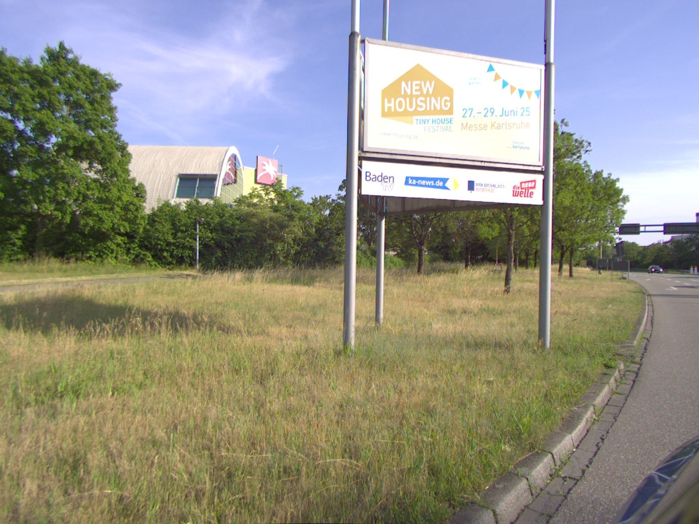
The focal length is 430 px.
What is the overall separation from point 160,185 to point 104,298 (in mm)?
42007

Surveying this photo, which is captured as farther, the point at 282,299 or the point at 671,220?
the point at 671,220

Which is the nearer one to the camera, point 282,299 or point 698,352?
point 698,352

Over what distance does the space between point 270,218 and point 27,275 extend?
19.8 metres

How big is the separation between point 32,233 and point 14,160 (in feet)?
13.9

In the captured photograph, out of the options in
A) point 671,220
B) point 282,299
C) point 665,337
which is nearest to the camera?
point 665,337

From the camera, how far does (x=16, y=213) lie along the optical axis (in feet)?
83.5

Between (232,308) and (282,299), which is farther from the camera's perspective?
(282,299)

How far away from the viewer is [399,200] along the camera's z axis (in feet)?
29.4

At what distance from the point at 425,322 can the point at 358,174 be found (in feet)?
14.5

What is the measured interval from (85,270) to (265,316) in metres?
18.6

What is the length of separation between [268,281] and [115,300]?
9095 millimetres

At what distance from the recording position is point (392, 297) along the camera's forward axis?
16.0m

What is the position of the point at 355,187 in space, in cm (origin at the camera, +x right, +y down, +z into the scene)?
(9, -107, 642)

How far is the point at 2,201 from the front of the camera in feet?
75.8

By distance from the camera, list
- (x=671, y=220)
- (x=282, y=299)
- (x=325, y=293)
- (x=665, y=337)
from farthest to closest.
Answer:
(x=671, y=220) → (x=325, y=293) → (x=282, y=299) → (x=665, y=337)

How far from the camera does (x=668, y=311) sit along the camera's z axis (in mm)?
14305

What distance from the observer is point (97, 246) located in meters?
26.0

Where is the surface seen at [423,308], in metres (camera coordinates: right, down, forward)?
(2.18, 1.30, 13.01)

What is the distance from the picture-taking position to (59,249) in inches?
1017

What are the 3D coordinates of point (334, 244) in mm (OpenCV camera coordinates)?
(-1534, -1703, 44323)

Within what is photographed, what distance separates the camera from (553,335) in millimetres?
7658

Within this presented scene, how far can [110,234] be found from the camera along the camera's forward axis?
26.6m
